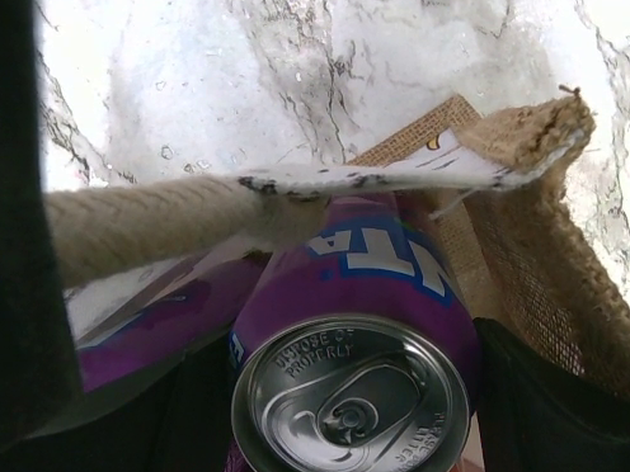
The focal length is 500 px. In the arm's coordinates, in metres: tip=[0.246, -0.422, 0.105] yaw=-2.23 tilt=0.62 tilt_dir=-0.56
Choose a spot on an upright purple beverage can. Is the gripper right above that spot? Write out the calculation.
Upright purple beverage can: pixel (355, 286)
Where the gripper would land: (359, 328)
Gap right in the image ~ 0.004 m
Gap up in the image ~ 0.024 m
Image right, in the arm's axes = (cos(yaw), sin(yaw)) = (cos(-2.23), sin(-2.23)) = (-0.612, -0.790)
Image up, in the arm's axes = (-sin(yaw), cos(yaw)) = (0.790, -0.612)
Move = gap right * image right + gap up * image up = 0.004 * (-0.612, -0.790) + 0.024 * (0.790, -0.612) = (0.017, -0.018) m
Goal = tip + move = (0.246, -0.422) + (0.017, -0.018) = (0.263, -0.440) m
Distance to move = sqrt(0.017**2 + (-0.018)**2) = 0.025 m
Lined up (within 0.02 m)? 0.025 >= 0.02, so no
